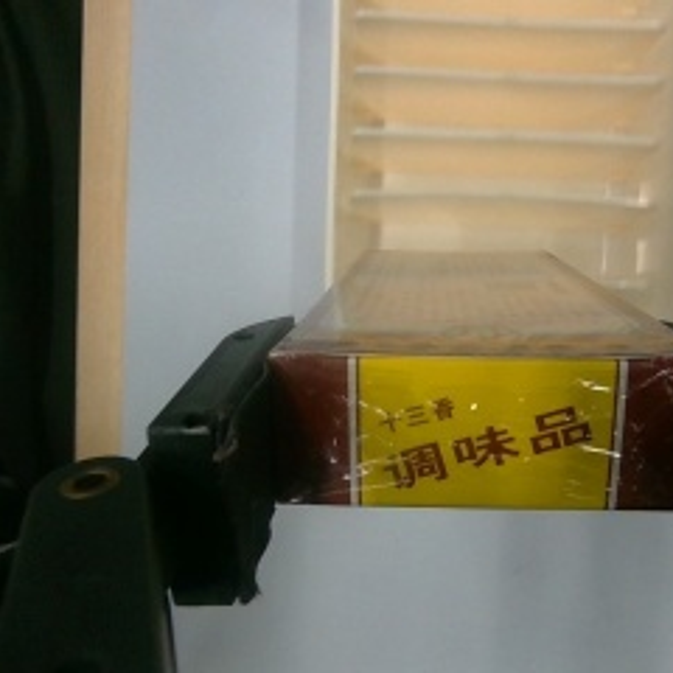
If you stood in front of the camera looking at it, would the box @ (483, 388) be on your left?
yes
Where should a robot be, right or left of the box @ (483, 388), to pull it away from the side edge of the picture it's nearest?
left
